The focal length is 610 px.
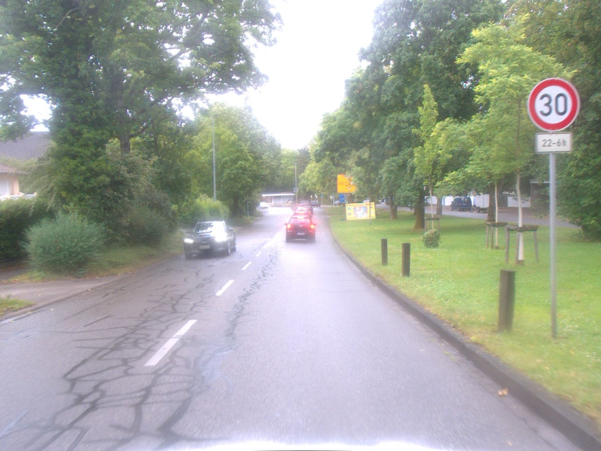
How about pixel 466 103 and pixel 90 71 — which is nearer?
pixel 90 71

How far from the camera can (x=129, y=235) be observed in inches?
939

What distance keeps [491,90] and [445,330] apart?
8.95 m

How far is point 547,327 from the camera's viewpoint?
761 centimetres

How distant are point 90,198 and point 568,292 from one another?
13.9 m

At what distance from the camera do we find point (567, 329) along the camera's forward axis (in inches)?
275

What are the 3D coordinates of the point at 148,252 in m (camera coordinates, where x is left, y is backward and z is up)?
(5.95, -23.67, -0.99)

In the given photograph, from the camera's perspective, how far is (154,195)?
27370 millimetres

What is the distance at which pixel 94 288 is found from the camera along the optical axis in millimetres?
15176

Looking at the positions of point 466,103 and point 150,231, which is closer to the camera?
point 150,231

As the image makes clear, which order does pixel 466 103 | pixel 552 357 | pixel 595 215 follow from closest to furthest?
pixel 552 357 < pixel 595 215 < pixel 466 103

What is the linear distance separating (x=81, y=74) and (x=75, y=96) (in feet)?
2.67

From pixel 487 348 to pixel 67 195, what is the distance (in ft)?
50.0

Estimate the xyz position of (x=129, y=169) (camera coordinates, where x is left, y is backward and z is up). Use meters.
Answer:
(5.88, -20.90, 1.85)

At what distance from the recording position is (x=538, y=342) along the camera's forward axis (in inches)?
264

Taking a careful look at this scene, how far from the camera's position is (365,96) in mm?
42657

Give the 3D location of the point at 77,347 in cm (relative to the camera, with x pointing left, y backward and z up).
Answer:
(278, -756, -144)

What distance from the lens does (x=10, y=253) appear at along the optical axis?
20.7 metres

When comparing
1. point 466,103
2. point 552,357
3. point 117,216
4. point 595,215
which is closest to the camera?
point 552,357

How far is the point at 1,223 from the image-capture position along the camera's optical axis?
20.0 meters

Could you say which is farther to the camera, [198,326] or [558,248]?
[558,248]

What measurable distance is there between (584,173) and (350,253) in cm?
1074

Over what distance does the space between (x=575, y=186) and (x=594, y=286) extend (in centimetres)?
1479
